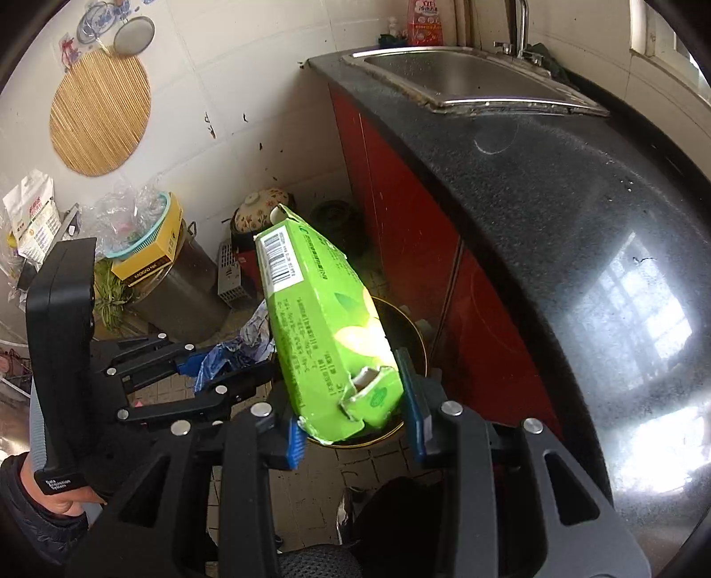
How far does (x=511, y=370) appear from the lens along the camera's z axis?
230 mm

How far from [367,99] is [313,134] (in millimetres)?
663

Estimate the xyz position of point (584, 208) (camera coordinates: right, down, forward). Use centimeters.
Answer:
(17.5, -6.5, 14.9)

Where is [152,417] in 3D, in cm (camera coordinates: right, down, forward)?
(-10.3, 6.2, 9.7)

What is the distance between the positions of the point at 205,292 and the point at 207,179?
0.433 m

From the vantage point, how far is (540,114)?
0.237m

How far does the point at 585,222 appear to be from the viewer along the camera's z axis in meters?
0.142

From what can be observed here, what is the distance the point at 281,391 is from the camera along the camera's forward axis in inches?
3.51

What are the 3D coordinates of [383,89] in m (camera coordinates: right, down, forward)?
(0.037, -0.290, 0.310)

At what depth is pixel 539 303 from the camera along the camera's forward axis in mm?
121

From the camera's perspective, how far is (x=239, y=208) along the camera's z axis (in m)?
0.928

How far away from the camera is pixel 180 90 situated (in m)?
0.544

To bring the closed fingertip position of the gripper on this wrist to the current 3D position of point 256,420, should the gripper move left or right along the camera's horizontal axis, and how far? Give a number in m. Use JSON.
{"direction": "left", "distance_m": 0.031}

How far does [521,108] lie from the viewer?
0.788 ft

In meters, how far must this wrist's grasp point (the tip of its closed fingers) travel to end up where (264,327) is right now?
0.090

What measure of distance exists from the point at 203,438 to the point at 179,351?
0.118 m

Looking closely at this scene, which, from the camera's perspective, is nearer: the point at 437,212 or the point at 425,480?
the point at 437,212

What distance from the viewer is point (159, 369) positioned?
0.473 ft

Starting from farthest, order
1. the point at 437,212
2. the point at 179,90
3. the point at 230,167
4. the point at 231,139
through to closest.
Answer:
the point at 230,167
the point at 231,139
the point at 179,90
the point at 437,212

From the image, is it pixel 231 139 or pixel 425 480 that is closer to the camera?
pixel 425 480

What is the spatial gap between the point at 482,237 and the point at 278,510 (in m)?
0.957

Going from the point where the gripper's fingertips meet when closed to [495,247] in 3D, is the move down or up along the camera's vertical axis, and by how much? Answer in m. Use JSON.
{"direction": "up", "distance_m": 0.062}

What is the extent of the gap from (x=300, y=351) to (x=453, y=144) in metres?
0.215

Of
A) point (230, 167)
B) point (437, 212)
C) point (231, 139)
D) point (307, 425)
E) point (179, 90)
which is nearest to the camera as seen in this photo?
point (307, 425)

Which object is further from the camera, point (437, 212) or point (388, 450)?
point (388, 450)

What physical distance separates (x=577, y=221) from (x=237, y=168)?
1.023 meters

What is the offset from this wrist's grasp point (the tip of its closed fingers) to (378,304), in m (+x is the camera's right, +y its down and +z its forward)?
(0.033, -0.017, 0.323)
